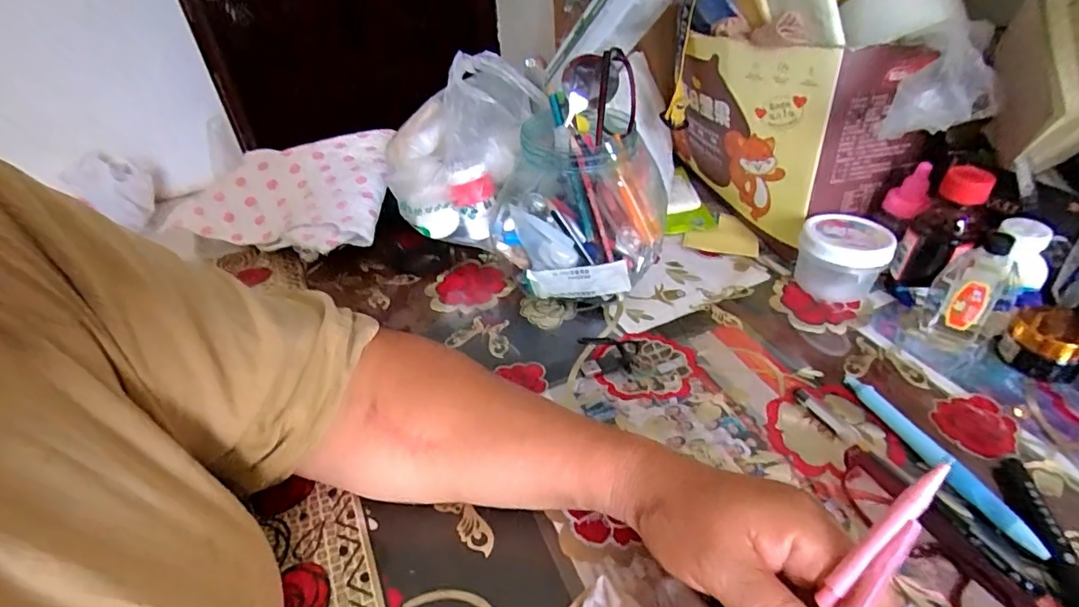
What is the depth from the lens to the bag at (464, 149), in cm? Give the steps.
Edges: (493, 52), (422, 234)
Physical span across the view ≈ 17.7 cm
Span in pixels = √((493 − 422)² + (234 − 52)²) = 195 px
Focal length ≈ 530 px
Depth = focal length × physical span / span in pixels = 530 × 17.7 / 195 = 48.1 cm
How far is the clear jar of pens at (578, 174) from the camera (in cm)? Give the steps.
Edges: (583, 55), (581, 300)
Physical span across the view ≈ 20.3 cm
Span in pixels = √((583 − 581)² + (300 − 55)²) = 245 px
Depth = focal length × physical span / span in pixels = 530 × 20.3 / 245 = 43.9 cm
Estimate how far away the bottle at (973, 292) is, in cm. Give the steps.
Edges: (1005, 232), (933, 345)
Physical span across the view ≈ 9.4 cm
Span in pixels = √((1005 − 933)² + (345 − 232)²) = 134 px
Depth = focal length × physical span / span in pixels = 530 × 9.4 / 134 = 37.2 cm
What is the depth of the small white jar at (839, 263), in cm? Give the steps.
Edges: (797, 256), (893, 256)
Physical span across the view ≈ 7.9 cm
Span in pixels = 893 − 797 = 96 px
Depth = focal length × physical span / span in pixels = 530 × 7.9 / 96 = 43.6 cm
